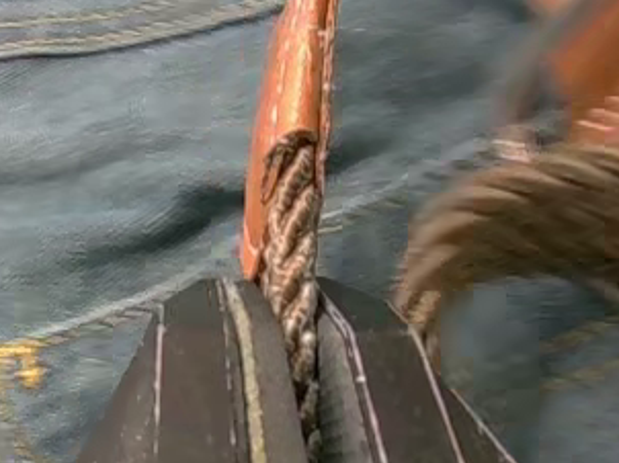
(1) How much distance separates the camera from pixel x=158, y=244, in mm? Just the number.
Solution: 152
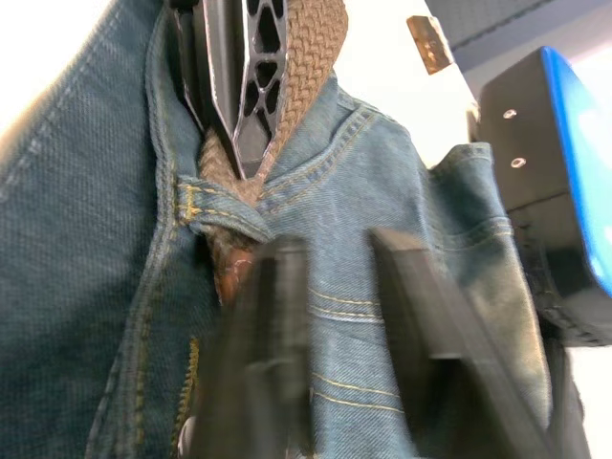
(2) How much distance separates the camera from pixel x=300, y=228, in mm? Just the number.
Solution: 154
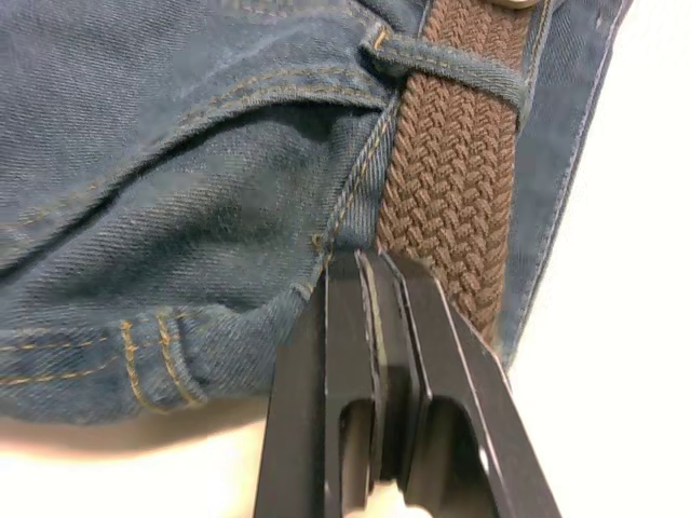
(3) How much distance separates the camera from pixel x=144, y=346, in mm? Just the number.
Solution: 78
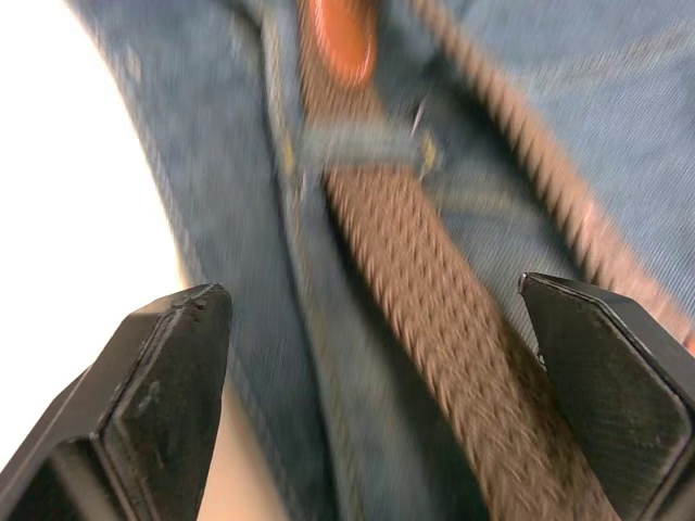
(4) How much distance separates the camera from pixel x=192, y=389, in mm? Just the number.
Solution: 74
